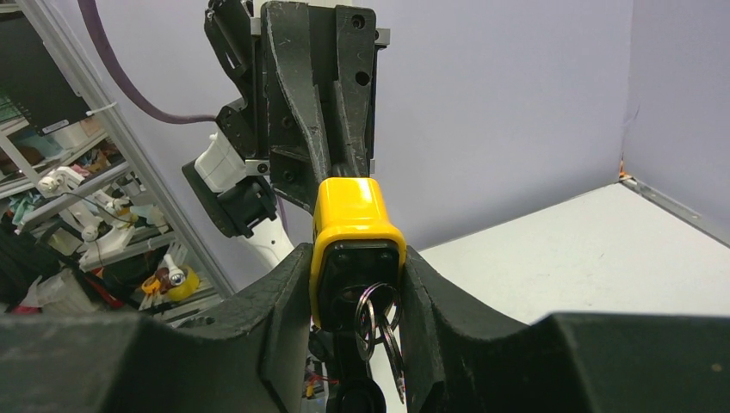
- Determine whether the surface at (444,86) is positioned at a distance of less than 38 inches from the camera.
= Yes.
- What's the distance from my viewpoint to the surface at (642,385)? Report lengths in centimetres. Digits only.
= 3.0
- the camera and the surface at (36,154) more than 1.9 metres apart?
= Yes.
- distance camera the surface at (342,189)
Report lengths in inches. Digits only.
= 5.1
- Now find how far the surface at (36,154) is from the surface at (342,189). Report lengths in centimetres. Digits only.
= 315.6
